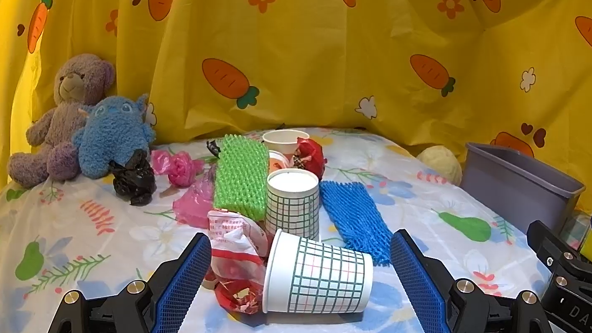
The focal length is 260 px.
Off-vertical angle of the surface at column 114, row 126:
40 deg
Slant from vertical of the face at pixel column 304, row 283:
36 deg
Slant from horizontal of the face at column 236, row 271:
71 deg
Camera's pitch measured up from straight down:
67 deg
